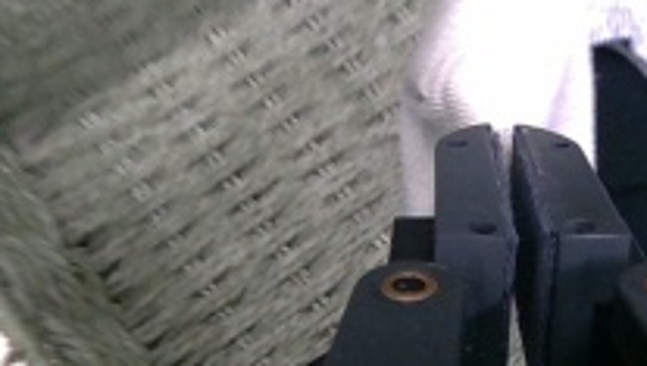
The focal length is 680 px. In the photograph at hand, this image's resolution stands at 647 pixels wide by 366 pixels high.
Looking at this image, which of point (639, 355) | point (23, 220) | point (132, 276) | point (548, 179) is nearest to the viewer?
point (639, 355)

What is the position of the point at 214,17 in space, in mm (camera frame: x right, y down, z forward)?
(-36, -57, 245)

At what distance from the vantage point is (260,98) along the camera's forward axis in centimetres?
24.1

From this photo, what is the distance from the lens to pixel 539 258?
84mm

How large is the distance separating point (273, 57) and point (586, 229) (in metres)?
0.175

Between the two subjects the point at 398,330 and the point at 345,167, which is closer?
the point at 398,330

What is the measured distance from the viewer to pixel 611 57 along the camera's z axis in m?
0.212

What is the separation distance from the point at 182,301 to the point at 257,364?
3.2 centimetres

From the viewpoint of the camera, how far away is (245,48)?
244 mm

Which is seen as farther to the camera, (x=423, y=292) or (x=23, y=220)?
(x=23, y=220)

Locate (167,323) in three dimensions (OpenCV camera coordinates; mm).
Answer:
(-49, 46, 235)

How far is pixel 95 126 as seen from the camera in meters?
0.245

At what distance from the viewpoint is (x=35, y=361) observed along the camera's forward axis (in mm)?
171

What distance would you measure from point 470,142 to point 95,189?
0.536ft

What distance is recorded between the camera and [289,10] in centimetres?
24.4

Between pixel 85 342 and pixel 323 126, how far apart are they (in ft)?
0.322

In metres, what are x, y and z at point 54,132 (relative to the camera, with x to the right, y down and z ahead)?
(-0.087, -0.017, 0.246)

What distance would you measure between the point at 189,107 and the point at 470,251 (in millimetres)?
174

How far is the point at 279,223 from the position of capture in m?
0.235

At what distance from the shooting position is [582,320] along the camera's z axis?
3.15 inches

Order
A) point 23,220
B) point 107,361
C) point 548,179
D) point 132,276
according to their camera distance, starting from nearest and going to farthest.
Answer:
point 548,179 → point 107,361 → point 23,220 → point 132,276

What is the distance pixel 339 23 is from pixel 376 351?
0.622 feet

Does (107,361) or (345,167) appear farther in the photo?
(345,167)
